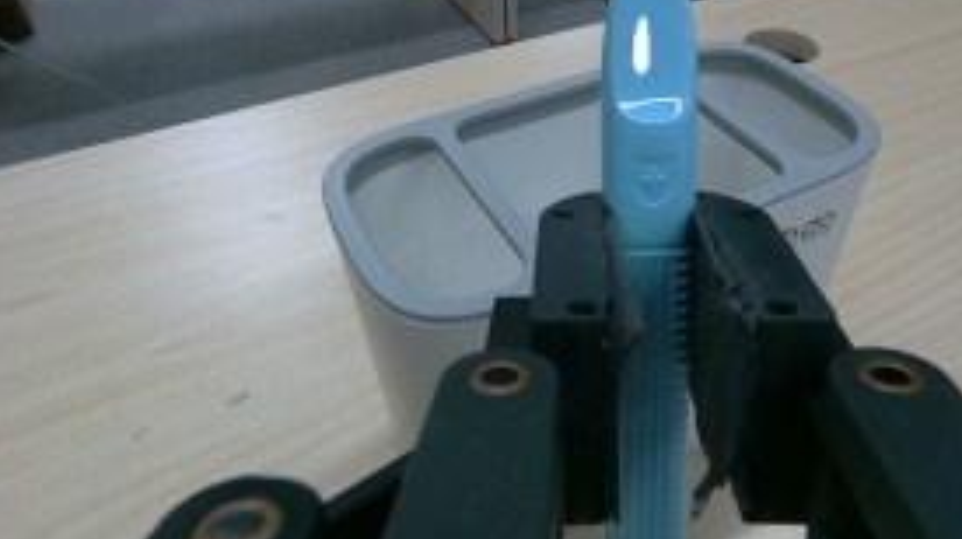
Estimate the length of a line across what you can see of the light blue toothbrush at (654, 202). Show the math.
Physical size ≈ 1.0 cm
Edges: (610, 202), (694, 202)
Apparent size = 694 - 610 = 84 px
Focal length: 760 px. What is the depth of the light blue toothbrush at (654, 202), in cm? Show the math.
Distance = focal length * physical size / apparent size = 760 * 1.0 / 84 = 9.0 cm
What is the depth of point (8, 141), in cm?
148.0
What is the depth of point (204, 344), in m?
0.293
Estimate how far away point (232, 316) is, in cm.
30.5
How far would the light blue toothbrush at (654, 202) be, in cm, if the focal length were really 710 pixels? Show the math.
Distance = focal length * physical size / apparent size = 710 * 1.0 / 84 = 8.5 cm
